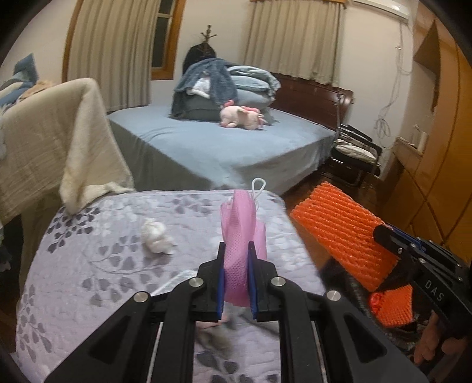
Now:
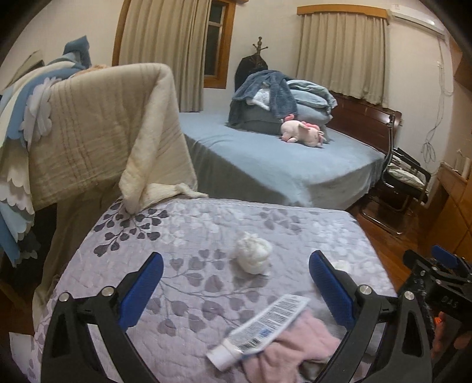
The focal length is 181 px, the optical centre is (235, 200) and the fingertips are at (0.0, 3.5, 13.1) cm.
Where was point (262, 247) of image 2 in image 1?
[156, 229]
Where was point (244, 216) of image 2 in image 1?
[159, 204]
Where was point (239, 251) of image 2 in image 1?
[142, 234]
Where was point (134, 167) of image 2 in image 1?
[69, 175]
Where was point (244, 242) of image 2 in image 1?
[144, 226]
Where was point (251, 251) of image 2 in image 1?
[148, 233]
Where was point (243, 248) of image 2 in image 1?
[143, 232]
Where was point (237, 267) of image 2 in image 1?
[146, 248]
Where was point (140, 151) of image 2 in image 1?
[72, 160]
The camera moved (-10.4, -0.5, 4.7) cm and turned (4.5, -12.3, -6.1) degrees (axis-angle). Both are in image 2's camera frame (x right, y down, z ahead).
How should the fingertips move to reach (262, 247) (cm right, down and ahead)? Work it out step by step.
Match in image 1: (156, 229)
Lens distortion: too large to triangulate
Estimated depth ≈ 22.4 cm
Right of the camera ≈ 3.5 cm
Down from the camera ≈ 5.9 cm
From the fingertips = (right, down, depth) − fingertips = (3.5, 5.9, 22.4) − (0.0, 3.5, 13.1) = (3.5, 2.4, 9.3) cm
Would closing now pinch that exact spot? no
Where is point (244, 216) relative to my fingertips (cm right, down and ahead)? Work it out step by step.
Match in image 1: (159, 204)
Lens distortion: too large to triangulate
Estimated depth ≈ 35.3 cm
Right of the camera = (x − centre x) × depth / focal length = (244 − 235) × 35.3 / 181 = 1.8 cm
Down from the camera = (y − centre y) × depth / focal length = (216 − 200) × 35.3 / 181 = 3.1 cm
From the fingertips = (right, down, depth) − fingertips = (1.8, 3.1, 35.3) − (0.0, 3.5, 13.1) = (1.8, -0.4, 22.2) cm
Would closing now pinch that exact spot? no
